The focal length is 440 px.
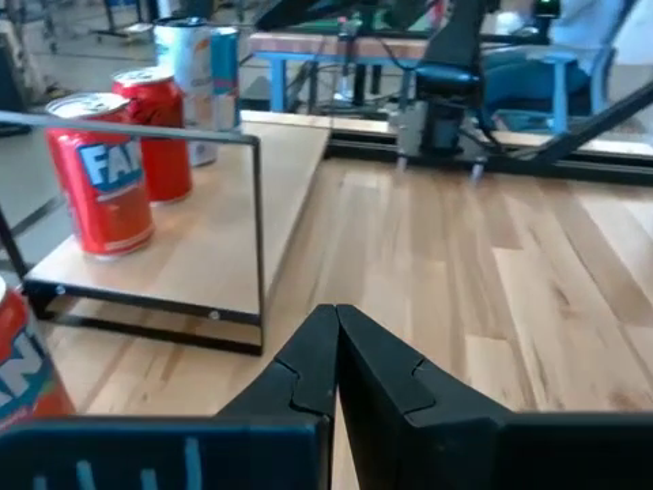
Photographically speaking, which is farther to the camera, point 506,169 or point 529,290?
point 506,169

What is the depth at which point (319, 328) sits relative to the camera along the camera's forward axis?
8.9cm

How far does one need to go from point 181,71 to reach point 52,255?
0.741ft

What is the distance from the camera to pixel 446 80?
589mm

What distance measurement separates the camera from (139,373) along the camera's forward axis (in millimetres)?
322

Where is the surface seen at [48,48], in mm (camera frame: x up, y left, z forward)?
(2044, 2890, 4362)

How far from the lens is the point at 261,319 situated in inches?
12.65

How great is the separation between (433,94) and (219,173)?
1.044ft

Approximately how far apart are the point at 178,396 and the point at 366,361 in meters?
0.27

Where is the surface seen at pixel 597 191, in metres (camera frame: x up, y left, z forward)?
(0.073, -0.370, 0.625)

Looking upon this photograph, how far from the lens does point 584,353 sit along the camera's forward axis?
371 millimetres

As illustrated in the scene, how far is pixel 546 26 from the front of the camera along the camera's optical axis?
5.455 ft

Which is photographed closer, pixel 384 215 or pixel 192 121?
pixel 192 121

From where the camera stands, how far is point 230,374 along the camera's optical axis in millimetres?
328

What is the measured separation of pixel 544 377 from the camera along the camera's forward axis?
346 mm

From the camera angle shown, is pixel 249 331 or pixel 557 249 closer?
pixel 249 331

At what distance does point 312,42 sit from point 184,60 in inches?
51.59
